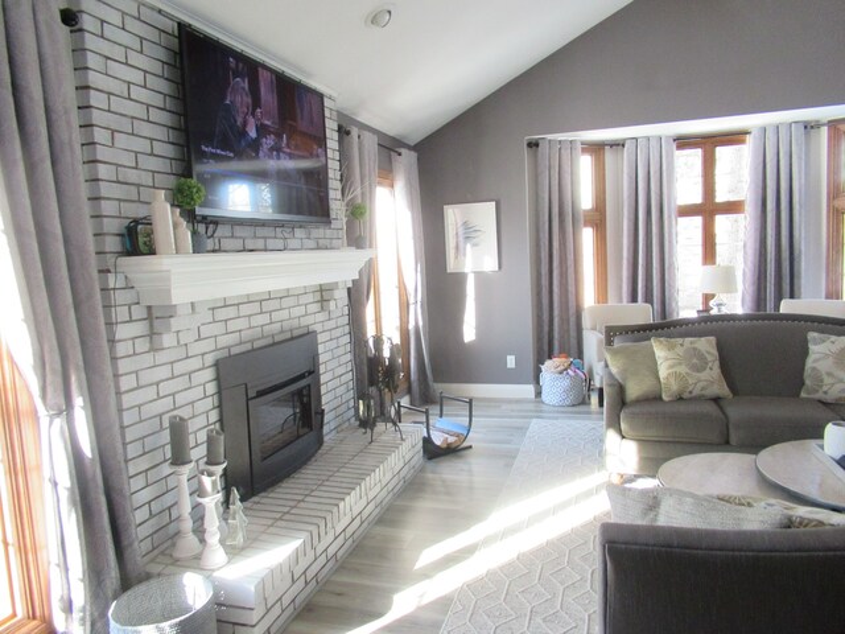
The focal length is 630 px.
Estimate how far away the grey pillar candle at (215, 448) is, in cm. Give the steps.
Edge pixels: (215, 427), (215, 465)
Real size ≈ 14.7 cm
Size in the image = 465 - 427 = 38 px
Distance from the camera = focal length * real size / size in the image = 630 * 14.7 / 38 = 243.7 cm
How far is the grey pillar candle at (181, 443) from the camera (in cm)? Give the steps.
Edge pixels: (178, 414), (181, 466)
Real size ≈ 18.7 cm
Size in the image = sqrt((181 - 178)^2 + (466 - 414)^2) = 52 px
Distance from the camera = focal length * real size / size in the image = 630 * 18.7 / 52 = 226.6 cm
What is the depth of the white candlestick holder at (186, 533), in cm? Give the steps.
Edge pixels: (186, 464), (186, 559)
Real size ≈ 35.8 cm
Size in the image = 559 - 464 = 95 px
Distance from the camera = focal length * real size / size in the image = 630 * 35.8 / 95 = 237.4 cm
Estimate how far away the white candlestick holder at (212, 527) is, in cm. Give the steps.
Edge pixels: (212, 495), (214, 570)
Real size ≈ 27.5 cm
Size in the image = sqrt((214 - 212)^2 + (570 - 495)^2) = 75 px
Distance from the camera = focal length * real size / size in the image = 630 * 27.5 / 75 = 231.0 cm
